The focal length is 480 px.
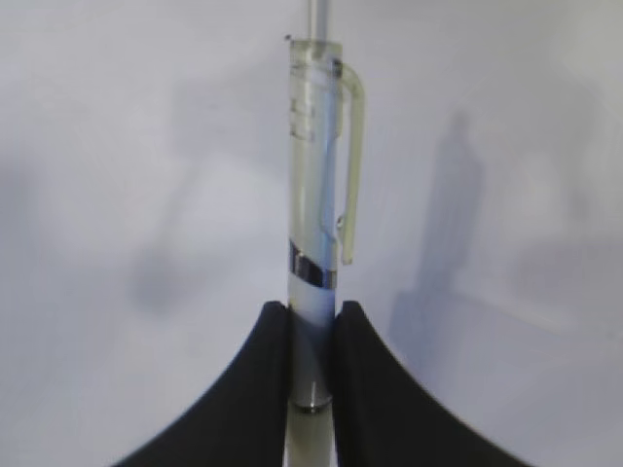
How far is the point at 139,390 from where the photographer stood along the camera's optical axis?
194 millimetres

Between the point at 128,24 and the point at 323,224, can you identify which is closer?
the point at 323,224

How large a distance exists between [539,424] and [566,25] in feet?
0.501

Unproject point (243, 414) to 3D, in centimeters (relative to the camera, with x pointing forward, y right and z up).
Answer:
(7.2, -1.0, -3.0)

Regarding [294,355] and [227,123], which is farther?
[227,123]

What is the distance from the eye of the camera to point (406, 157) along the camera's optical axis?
18.0cm

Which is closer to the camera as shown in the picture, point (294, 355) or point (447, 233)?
point (294, 355)

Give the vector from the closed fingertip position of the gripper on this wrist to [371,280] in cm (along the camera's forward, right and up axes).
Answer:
(6.5, 2.4, 0.0)

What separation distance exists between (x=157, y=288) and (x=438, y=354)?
0.374 feet

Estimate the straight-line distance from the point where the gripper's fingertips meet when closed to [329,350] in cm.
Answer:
1.2

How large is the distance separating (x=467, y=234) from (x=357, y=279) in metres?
0.045

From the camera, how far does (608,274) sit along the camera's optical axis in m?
0.184

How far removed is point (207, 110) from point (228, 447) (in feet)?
0.456

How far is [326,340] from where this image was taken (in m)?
0.112

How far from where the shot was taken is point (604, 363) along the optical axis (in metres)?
0.188

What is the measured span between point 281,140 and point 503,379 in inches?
5.04

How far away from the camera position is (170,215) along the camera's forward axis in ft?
0.608

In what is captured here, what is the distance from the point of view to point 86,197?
0.611ft

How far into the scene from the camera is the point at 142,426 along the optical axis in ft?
0.641

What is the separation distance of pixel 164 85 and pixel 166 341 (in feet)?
0.327

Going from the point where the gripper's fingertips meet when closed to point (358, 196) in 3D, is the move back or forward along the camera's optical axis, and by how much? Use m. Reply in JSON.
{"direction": "forward", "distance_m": 0.061}

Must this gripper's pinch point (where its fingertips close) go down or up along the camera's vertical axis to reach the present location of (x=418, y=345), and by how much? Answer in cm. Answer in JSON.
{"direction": "down", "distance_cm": 2.6}

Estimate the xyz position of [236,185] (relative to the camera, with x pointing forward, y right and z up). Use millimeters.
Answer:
(183, -30, 11)

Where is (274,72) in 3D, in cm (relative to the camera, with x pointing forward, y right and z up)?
(17.8, -1.4, 5.3)

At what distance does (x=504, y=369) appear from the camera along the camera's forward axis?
0.621 ft
